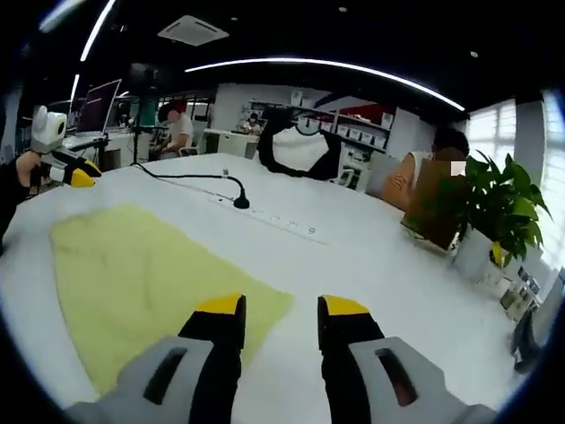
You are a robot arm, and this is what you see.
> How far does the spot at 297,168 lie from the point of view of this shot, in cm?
96.8 cm
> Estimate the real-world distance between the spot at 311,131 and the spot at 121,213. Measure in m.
0.984 m
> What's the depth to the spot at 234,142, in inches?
126.9 in
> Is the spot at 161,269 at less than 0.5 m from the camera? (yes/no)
Yes
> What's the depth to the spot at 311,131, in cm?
99.6 cm
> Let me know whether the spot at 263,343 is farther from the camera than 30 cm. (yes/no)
No
